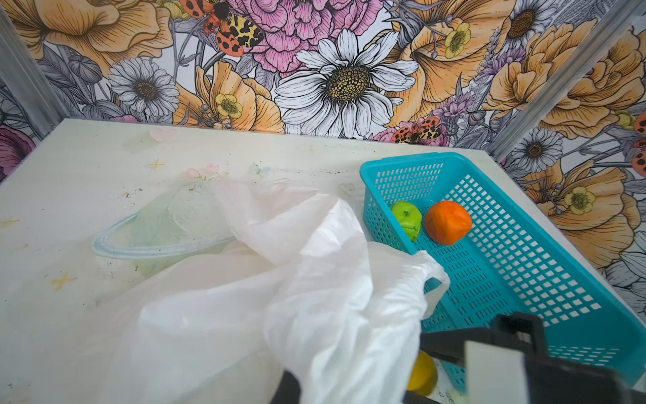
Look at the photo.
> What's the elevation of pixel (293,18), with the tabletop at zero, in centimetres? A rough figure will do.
23 centimetres
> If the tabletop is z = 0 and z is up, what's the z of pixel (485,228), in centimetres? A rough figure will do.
4 centimetres
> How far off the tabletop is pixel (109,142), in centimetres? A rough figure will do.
0 centimetres
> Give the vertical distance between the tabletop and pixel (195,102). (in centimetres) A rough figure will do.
4 centimetres
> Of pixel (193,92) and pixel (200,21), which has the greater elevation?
pixel (200,21)
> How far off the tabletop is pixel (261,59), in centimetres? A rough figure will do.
15 centimetres
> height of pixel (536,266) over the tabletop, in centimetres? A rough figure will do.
6 centimetres
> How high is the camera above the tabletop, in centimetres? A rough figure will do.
34 centimetres
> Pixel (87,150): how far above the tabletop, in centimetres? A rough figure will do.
0 centimetres
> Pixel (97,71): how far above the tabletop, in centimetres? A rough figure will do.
9 centimetres
